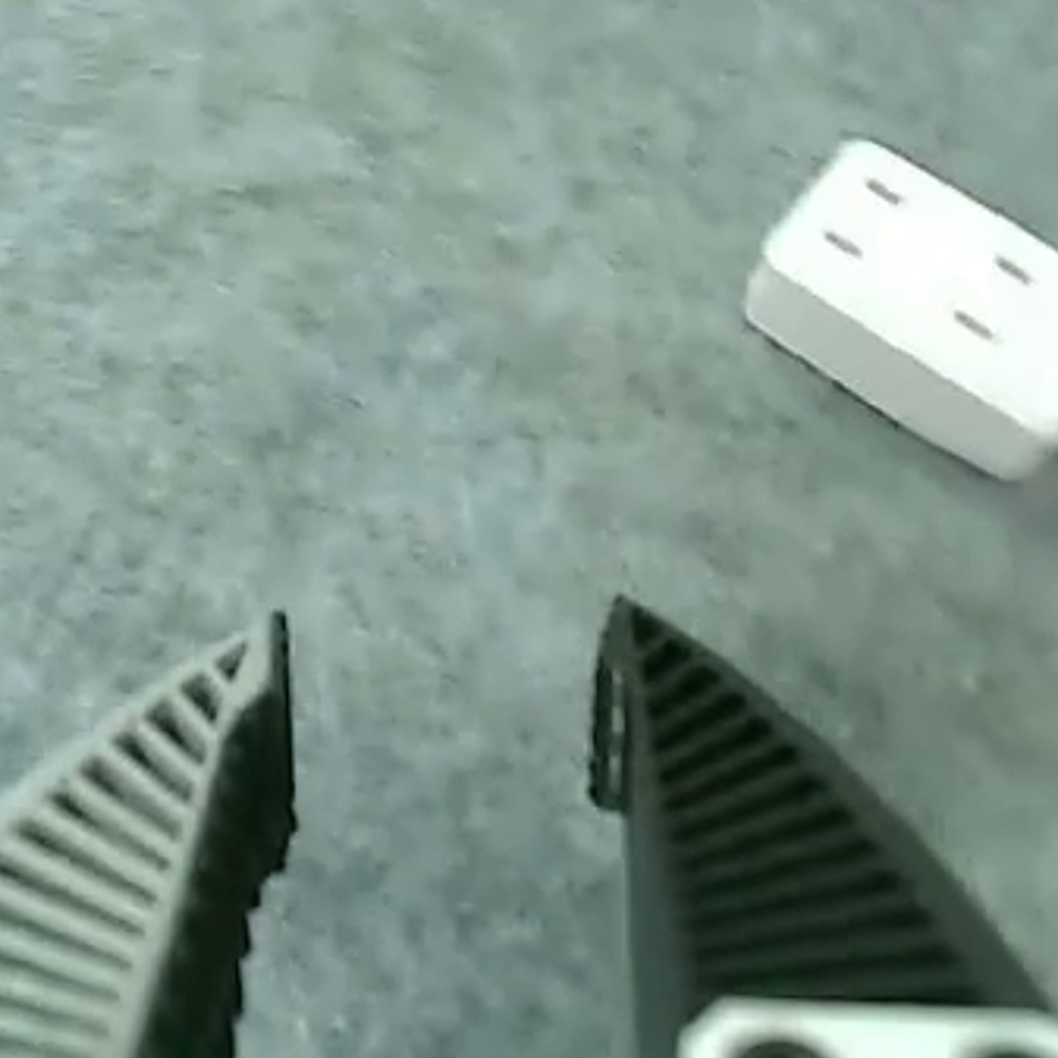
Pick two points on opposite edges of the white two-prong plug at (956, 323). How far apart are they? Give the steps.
Physical span ~ 3.4 cm
Edges: (894, 420), (1019, 228)
Span in pixels = sqrt((1019 - 894)**2 + (420 - 228)**2) = 229 px
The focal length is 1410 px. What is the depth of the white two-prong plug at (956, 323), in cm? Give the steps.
Distance = focal length * physical span / span in pixels = 1410 * 3.4 / 229 = 20.9 cm
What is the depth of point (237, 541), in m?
0.198
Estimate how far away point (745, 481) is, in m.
0.212
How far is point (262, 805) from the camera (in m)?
0.113
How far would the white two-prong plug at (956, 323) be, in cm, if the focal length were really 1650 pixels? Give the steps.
Distance = focal length * physical span / span in pixels = 1650 * 3.4 / 229 = 24.5 cm
